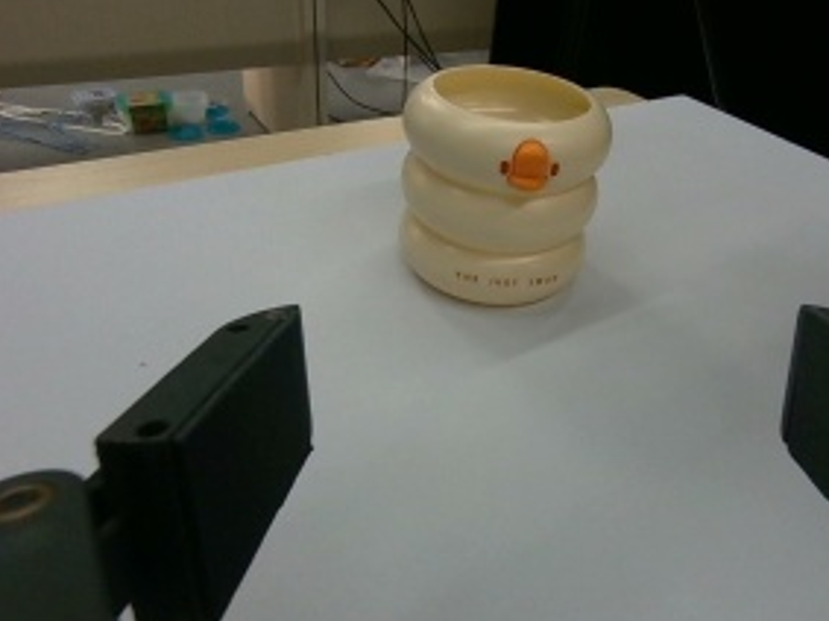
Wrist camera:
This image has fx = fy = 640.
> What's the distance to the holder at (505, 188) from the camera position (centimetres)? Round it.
28 centimetres.
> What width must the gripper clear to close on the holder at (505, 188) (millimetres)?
95 millimetres.
